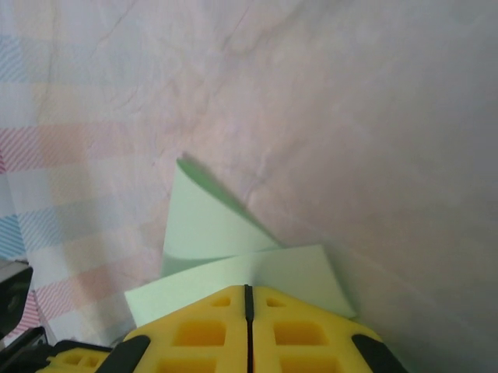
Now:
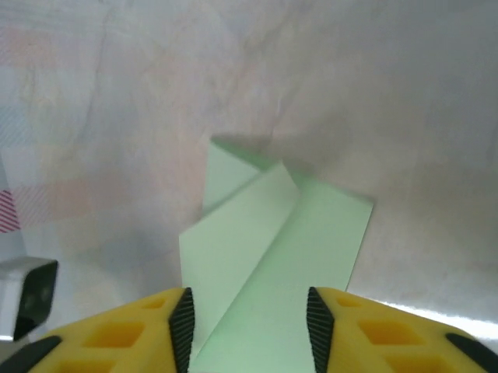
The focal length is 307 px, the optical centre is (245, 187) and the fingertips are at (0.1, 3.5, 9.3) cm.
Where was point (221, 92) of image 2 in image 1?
[185, 108]
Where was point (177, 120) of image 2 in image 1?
[133, 124]
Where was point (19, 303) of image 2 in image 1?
out of view
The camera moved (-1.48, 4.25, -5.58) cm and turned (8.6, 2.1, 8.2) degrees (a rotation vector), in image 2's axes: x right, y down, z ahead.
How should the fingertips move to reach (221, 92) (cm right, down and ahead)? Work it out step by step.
Match in image 1: (185, 108)
Lens distortion: small
Corrected for the turn = (185, 108) rotated by (-8.6, -2.1, -8.2) degrees = (168, 165)
Parallax in y = 165 - 92 = 73 px
Pixels from centre = 165 - 187 = -22 px
Depth = (focal length * move down - pixels from centre * move ahead) / parallax = (307 * 4.25 - (-22) * (-5.58)) / 73 = (1304.75 - 122.76) / 73 = 1181.99 / 73 = 16.2 cm
Right of the camera = (x - centre x) * depth / focal length = (221 - 245) * 16.2 / 307 = -1.3 cm
Down from the camera = (y - centre y) * depth / focal length = (92 - 187) * 16.2 / 307 = -5.0 cm
Offset = (right, down, depth) - fingertips = (-1.3, -5.0, 16.2) - (0.1, 3.5, 9.3) = (-1.4, -8.5, 6.9) cm
Between the fingers? no
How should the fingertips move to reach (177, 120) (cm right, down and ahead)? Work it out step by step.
Match in image 1: (133, 124)
Lens distortion: small
Corrected for the turn = (133, 124) rotated by (-8.6, -2.1, -8.2) degrees = (117, 187)
Parallax in y = 187 - 120 = 67 px
Pixels from centre = 187 - 187 = 0 px
Depth = (focal length * move down - pixels from centre * move ahead) / parallax = (307 * 4.25 - 0 * (-5.58)) / 67 = (1304.75 - 0) / 67 = 1304.75 / 67 = 19.5 cm
Right of the camera = (x - centre x) * depth / focal length = (177 - 245) * 19.5 / 307 = -4.3 cm
Down from the camera = (y - centre y) * depth / focal length = (120 - 187) * 19.5 / 307 = -4.3 cm
Offset = (right, down, depth) - fingertips = (-4.3, -4.3, 19.5) - (0.1, 3.5, 9.3) = (-4.4, -7.8, 10.2) cm
Between the fingers? no
